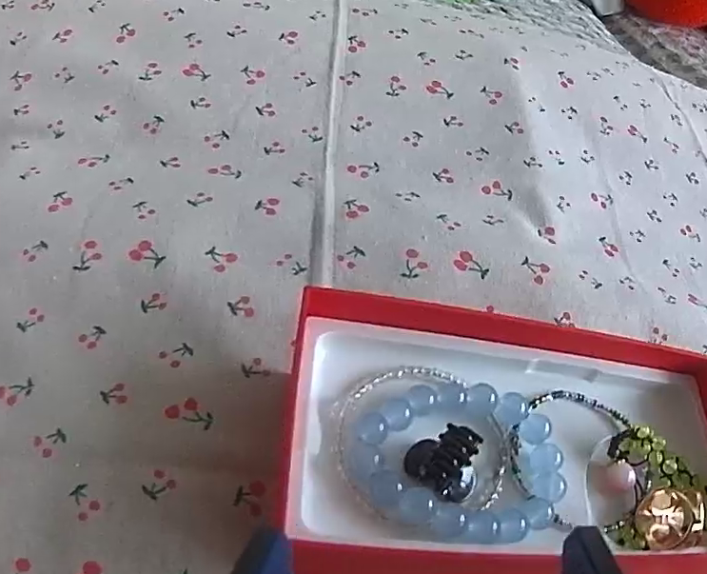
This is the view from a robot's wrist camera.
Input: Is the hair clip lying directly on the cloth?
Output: No.
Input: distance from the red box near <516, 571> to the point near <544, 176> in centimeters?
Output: 24.9 cm
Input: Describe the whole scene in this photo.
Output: An open red box with a white inside sits on a pale cloth printed with small red cherries. The box holds beaded bracelets, including one with light blue beads, along with a small black hair clip and some green and gold-coloured pieces. The tips of a dark gripper show at the bottom edge.
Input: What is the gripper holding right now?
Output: Nothing.
